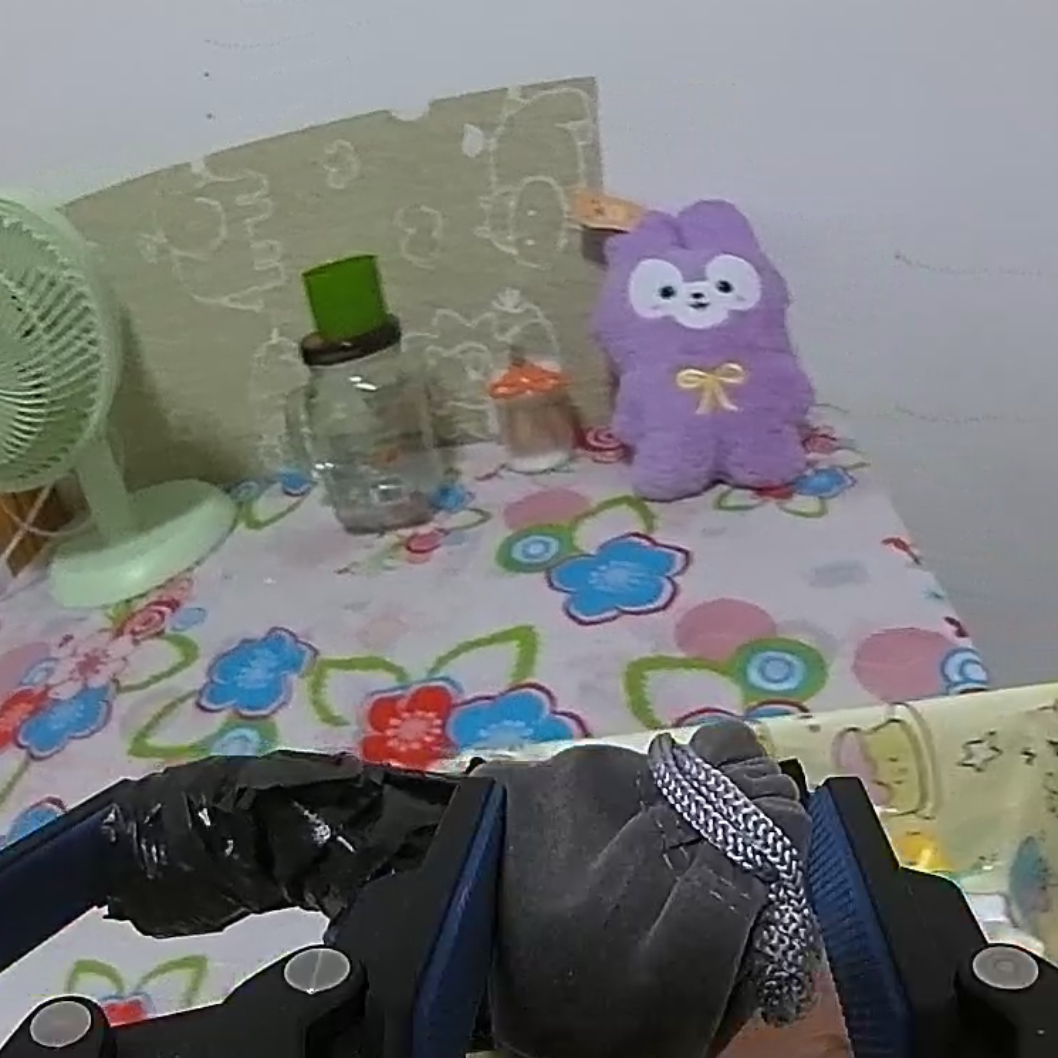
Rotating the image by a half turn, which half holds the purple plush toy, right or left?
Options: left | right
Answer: left
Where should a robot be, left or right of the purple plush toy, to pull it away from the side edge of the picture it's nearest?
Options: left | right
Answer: left
